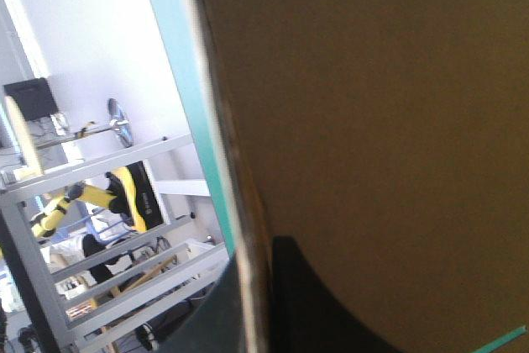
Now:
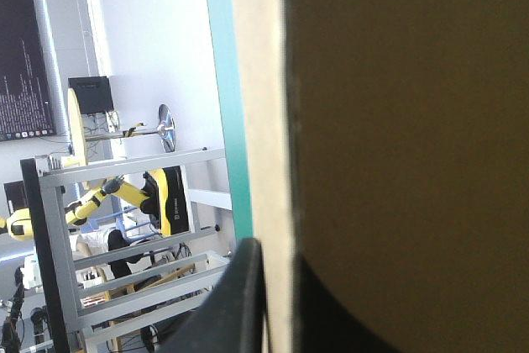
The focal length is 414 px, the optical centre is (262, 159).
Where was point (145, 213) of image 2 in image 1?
[115, 212]
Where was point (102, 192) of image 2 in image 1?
[65, 199]
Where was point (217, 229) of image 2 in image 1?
[192, 216]
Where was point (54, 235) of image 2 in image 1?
[24, 252]
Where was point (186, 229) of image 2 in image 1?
[161, 222]
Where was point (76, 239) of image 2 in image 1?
[49, 251]
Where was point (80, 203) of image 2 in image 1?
[44, 215]
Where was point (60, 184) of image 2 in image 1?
[19, 200]
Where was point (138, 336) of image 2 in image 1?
[133, 336]
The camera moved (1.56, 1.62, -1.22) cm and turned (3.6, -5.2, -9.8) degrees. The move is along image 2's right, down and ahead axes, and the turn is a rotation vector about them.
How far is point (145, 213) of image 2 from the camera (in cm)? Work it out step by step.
Match in image 1: (115, 212)
Lens distortion: small
Without the rotation = (115, 212) rotated by (-3.6, 5.2, 9.8) degrees = (146, 214)
Shift in x = 146 - 145 = 1 px, too small to triangulate
Depth ≈ 334.2 cm
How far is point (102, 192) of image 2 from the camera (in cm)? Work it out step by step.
Match in image 1: (65, 199)
Lens distortion: small
Without the rotation = (65, 199) rotated by (-3.6, 5.2, 9.8) degrees = (102, 193)
Shift in y = 193 - 192 = 1 px, too small to triangulate
Depth ≈ 305.3 cm
